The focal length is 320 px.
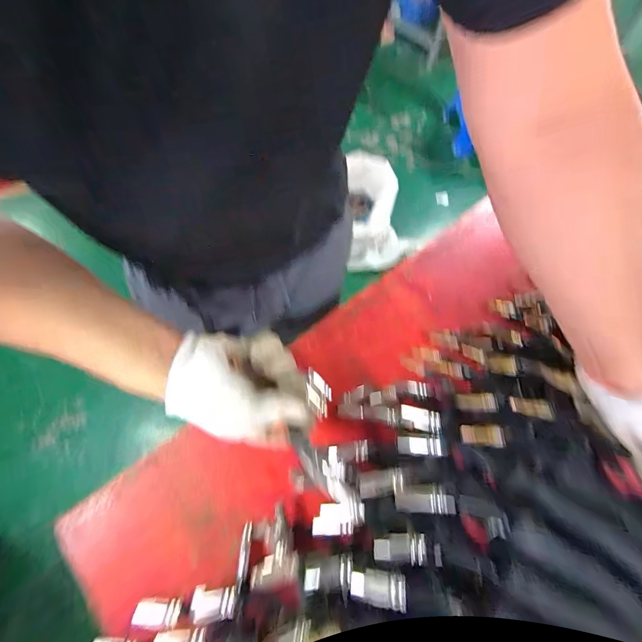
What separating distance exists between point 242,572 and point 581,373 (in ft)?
1.501

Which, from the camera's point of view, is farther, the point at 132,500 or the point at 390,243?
the point at 390,243

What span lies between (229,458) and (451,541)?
303 millimetres

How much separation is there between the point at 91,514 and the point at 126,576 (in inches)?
3.69

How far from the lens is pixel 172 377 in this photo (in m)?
0.275

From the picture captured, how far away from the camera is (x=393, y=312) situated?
603 mm

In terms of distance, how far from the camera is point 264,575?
389 millimetres

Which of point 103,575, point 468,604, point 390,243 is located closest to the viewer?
point 468,604

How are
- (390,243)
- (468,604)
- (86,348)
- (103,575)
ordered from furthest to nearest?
(390,243), (103,575), (468,604), (86,348)

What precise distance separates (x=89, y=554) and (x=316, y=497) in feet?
0.990

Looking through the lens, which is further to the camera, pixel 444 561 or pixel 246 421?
pixel 444 561

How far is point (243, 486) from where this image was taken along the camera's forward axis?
0.451 m

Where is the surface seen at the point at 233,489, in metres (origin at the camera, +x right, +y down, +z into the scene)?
(-0.123, 0.239, 0.451)

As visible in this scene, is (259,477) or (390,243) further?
(390,243)

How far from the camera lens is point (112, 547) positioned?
0.418 meters

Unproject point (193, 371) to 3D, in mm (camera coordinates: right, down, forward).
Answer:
(-114, 46, 284)

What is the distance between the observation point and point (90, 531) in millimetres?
423

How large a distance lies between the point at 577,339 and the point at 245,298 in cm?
41.0

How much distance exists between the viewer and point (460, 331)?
60.0 cm

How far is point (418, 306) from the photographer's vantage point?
59.8 cm

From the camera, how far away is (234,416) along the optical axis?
0.984 ft

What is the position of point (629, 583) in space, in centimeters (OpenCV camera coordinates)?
(31.7, 27.0, 32.7)

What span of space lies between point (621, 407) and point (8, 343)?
21.88 inches
